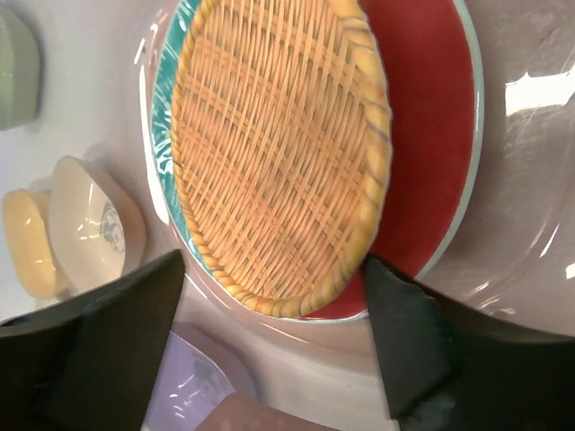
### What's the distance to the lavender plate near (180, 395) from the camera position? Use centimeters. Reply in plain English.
The lavender plate near (180, 395) has a depth from the camera of 36.1 centimeters.

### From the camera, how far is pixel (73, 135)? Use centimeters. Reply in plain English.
Pixel (73, 135) lies at roughly 40.1 centimeters from the camera.

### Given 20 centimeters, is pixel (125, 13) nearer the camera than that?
no

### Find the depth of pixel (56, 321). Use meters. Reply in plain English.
The camera sees pixel (56, 321) at a depth of 0.074 meters.

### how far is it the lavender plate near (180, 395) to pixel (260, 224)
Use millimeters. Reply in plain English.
The distance of the lavender plate near (180, 395) from pixel (260, 224) is about 259 millimeters.

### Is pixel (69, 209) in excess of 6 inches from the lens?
yes

